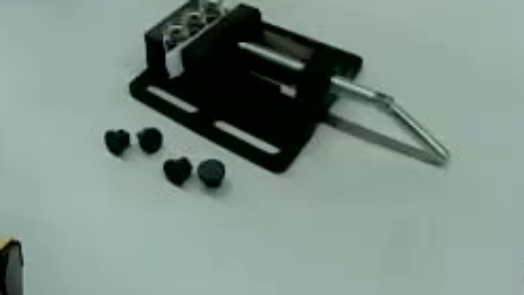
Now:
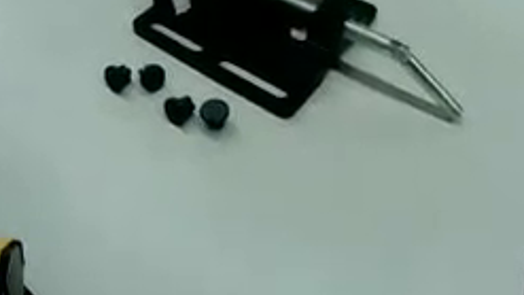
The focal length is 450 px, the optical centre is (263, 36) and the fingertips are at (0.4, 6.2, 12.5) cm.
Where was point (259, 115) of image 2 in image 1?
[254, 171]
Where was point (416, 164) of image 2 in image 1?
[406, 208]
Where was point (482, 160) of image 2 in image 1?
[470, 195]
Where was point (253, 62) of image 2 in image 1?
[246, 120]
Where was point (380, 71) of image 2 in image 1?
[368, 121]
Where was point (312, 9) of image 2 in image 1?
[300, 67]
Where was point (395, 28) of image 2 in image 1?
[378, 82]
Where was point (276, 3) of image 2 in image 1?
[265, 62]
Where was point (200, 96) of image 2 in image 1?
[196, 157]
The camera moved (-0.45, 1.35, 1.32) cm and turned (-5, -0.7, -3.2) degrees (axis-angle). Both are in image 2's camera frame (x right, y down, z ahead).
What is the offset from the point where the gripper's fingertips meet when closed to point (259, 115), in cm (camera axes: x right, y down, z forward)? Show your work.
Match in image 1: (254, 171)
Lens distortion: too large to triangulate
Depth ≈ 27.9 cm
Right of the camera = (x - centre x) · depth / focal length = (259 - 263) · 27.9 / 450 = -0.2 cm
Down from the camera = (y - centre y) · depth / focal length = (115 - 36) · 27.9 / 450 = 4.9 cm
From the fingertips = (right, down, depth) - fingertips = (-0.2, 4.9, 27.9) - (0.4, 6.2, 12.5) = (-0.6, -1.3, 15.4) cm
Is that point where the fingertips would close? no
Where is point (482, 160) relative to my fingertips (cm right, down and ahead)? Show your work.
Match in image 1: (470, 195)
Lens distortion: significant, but it mostly cancels in the depth
Without the rotation = (470, 195) rotated by (5, 0.7, 3.2) degrees = (463, 164)
Parallax in x = 463 - 482 = -19 px
Pixels from centre = 463 - 263 = 200 px
Depth = (focal length · move right - pixels from centre · move ahead) / parallax = (450 · (-0.45) - 200 · 1.32) / (-19) = (-202.5 - 264) / (-19) = -466.5 / (-19) = 24.6 cm
Right of the camera ≈ 13.5 cm
Down from the camera ≈ 7.6 cm
From the fingertips = (right, down, depth) - fingertips = (13.5, 7.6, 24.6) - (0.4, 6.2, 12.5) = (13.1, 1.4, 12.1) cm
Is that point where the fingertips would close? no
